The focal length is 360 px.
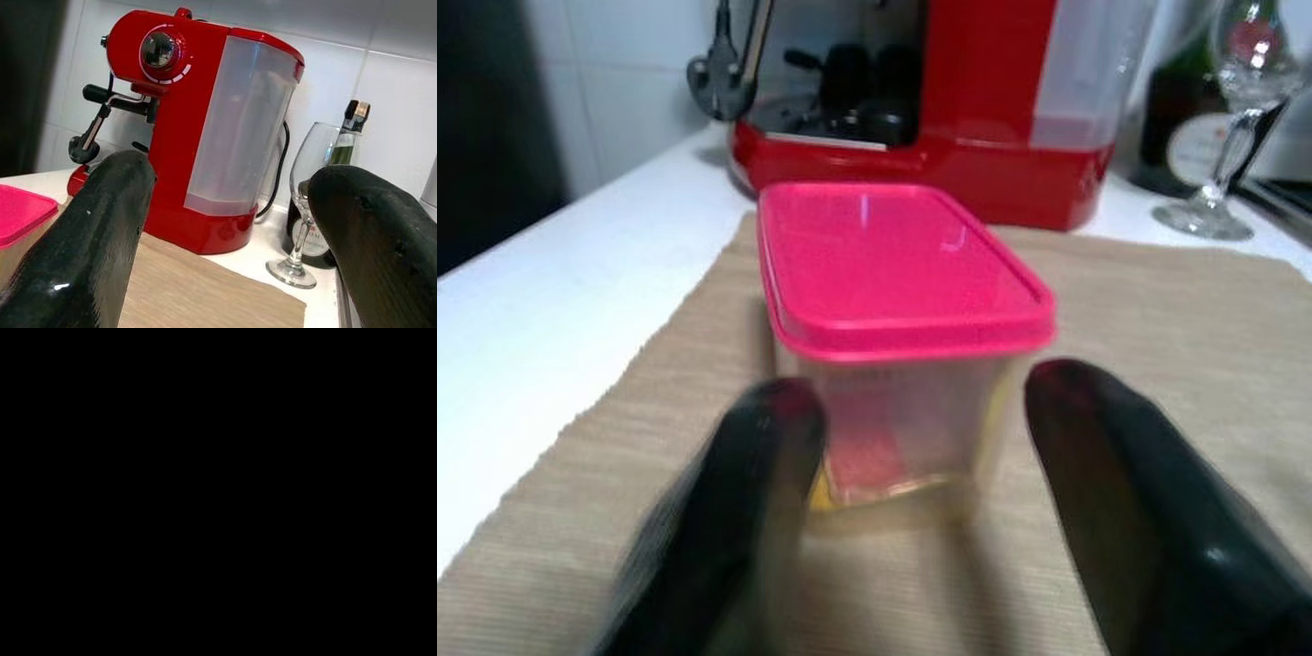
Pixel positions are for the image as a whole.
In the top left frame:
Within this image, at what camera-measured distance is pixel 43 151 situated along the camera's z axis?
77.7 cm

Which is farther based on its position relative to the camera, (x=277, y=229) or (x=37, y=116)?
(x=37, y=116)

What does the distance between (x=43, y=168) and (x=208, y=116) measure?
52.8 centimetres

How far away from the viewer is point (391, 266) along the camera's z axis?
67 millimetres

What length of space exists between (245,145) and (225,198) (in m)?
0.071

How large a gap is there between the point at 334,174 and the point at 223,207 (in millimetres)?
365

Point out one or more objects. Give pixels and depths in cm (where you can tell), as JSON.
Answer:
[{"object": "wine glass", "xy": [303, 175]}, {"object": "coffee machine", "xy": [197, 123], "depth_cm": 43.5}]

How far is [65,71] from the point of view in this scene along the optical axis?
2.460 ft

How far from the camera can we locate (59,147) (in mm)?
772

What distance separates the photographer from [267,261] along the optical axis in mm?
481

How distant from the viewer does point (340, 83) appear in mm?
590

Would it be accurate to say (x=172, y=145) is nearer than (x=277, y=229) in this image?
Yes

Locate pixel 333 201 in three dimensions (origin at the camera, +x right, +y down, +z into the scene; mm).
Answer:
(29, 9, 91)

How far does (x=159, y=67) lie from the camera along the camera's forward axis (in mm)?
430

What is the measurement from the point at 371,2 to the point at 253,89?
302 millimetres

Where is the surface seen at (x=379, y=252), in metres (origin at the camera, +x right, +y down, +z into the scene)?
(0.031, 0.017, 0.071)

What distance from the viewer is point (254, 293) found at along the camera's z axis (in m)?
0.385

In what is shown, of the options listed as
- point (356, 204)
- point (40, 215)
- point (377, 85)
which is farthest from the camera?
point (377, 85)
